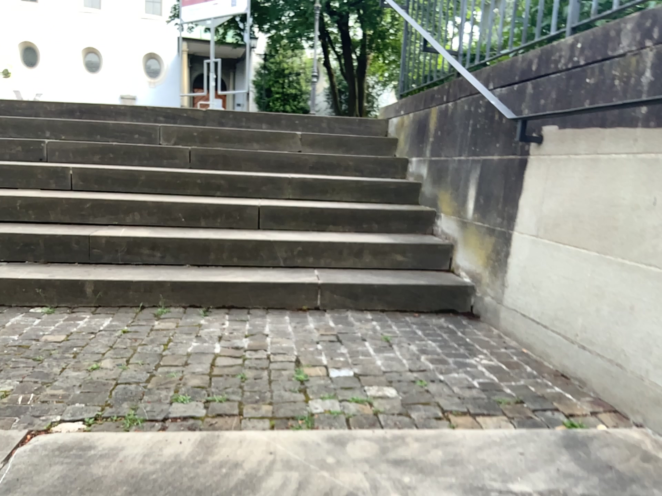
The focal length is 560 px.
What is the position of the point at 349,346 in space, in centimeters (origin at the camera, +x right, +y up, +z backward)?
(9, -39, -220)

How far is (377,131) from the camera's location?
451 centimetres

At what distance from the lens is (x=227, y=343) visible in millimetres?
2154

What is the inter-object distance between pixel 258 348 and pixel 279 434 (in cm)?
68

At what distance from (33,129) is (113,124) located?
0.55 meters

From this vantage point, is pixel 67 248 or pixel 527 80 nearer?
pixel 527 80

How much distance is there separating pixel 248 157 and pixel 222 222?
1015 mm

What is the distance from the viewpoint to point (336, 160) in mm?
4004

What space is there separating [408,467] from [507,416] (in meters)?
0.47

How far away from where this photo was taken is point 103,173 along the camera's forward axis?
352cm

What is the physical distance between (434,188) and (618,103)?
159 centimetres

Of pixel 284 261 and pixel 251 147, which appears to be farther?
pixel 251 147

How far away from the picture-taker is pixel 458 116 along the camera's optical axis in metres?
3.10

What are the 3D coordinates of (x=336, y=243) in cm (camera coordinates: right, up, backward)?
(6, 3, -296)

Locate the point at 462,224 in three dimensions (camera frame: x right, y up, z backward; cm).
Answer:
(72, 12, -291)

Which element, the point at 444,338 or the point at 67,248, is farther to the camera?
the point at 67,248

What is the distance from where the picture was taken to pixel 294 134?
4355mm

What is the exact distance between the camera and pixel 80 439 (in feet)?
4.49

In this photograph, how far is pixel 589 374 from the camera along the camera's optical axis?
5.87 ft

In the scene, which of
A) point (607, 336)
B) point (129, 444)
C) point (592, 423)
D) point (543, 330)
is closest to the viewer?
point (129, 444)

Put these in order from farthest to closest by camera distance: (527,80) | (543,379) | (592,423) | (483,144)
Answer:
(483,144), (527,80), (543,379), (592,423)

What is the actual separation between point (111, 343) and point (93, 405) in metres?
0.56

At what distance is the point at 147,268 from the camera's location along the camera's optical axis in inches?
103
